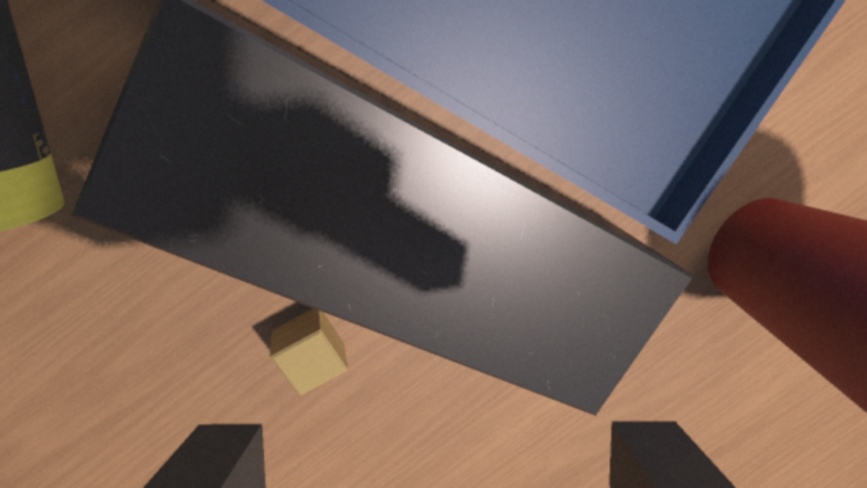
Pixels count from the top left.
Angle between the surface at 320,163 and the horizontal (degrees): 0
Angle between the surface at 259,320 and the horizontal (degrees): 0
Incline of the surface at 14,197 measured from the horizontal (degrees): 52
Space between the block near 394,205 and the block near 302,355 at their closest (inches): 0.8
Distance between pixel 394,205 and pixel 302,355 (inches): 3.0
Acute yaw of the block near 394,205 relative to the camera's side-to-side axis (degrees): 30
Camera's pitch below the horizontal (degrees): 65
